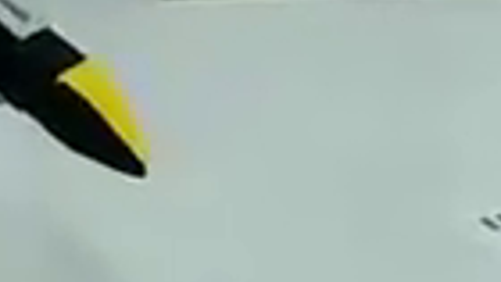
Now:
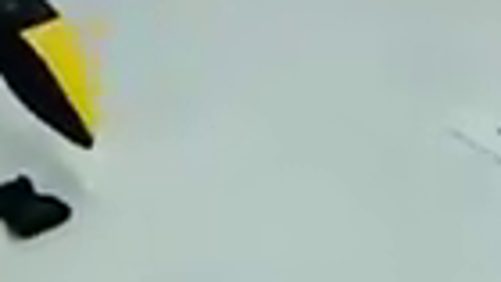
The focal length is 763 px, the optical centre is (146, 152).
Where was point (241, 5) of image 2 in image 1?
[228, 76]
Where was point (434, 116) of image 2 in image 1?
[422, 204]
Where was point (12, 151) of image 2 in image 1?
[12, 258]
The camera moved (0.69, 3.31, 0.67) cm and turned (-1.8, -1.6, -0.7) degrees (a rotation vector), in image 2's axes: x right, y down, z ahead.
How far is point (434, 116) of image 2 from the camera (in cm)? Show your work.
Same point in image 1: (422, 204)
Lens distortion: too large to triangulate
Estimated depth ~ 33.6 cm
